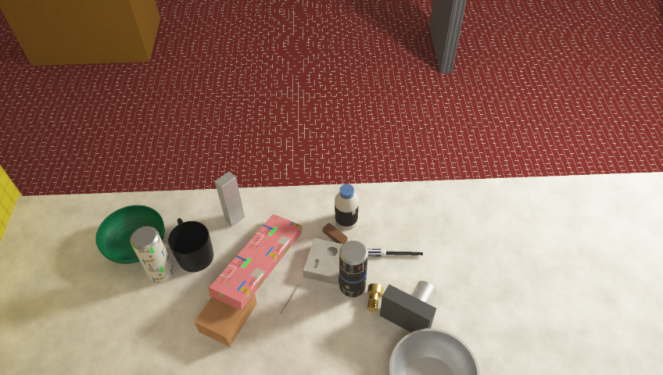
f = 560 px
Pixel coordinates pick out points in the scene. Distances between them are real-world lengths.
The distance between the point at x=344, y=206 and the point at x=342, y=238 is 3.0 in.
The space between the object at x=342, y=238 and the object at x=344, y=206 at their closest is 0.4 in.
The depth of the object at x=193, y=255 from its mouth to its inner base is 2.8 in.
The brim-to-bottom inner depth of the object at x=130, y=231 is 1.7 in.
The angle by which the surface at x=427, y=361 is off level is 1°.
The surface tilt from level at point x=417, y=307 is 0°.
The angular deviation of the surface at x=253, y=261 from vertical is 77°.
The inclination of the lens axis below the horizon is 51°.
